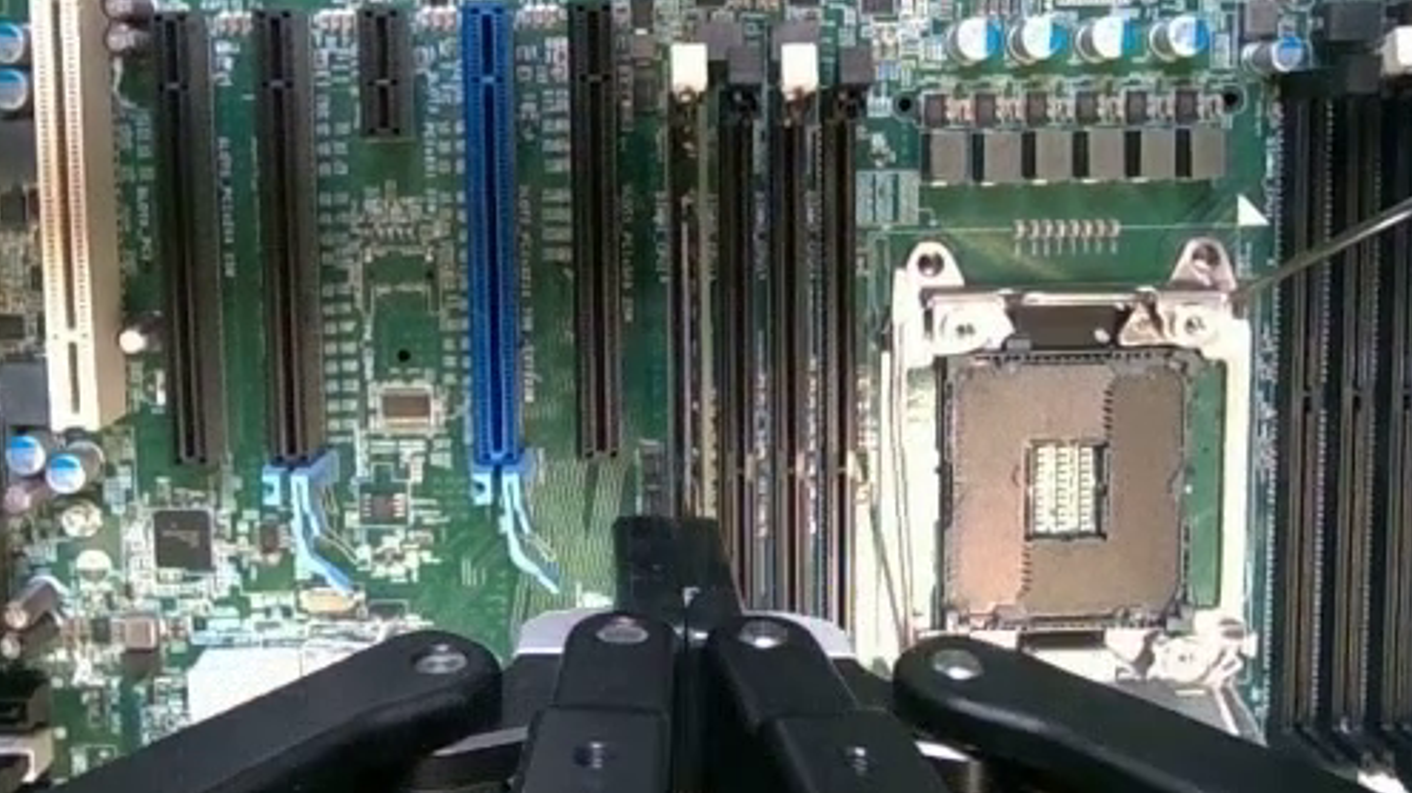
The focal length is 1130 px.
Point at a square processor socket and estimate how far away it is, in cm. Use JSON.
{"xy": [1059, 446], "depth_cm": 22.9}
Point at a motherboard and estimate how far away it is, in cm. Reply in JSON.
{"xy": [452, 183], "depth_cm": 22.8}
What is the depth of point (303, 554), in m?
0.22
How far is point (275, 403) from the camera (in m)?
0.22
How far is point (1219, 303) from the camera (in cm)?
22.5
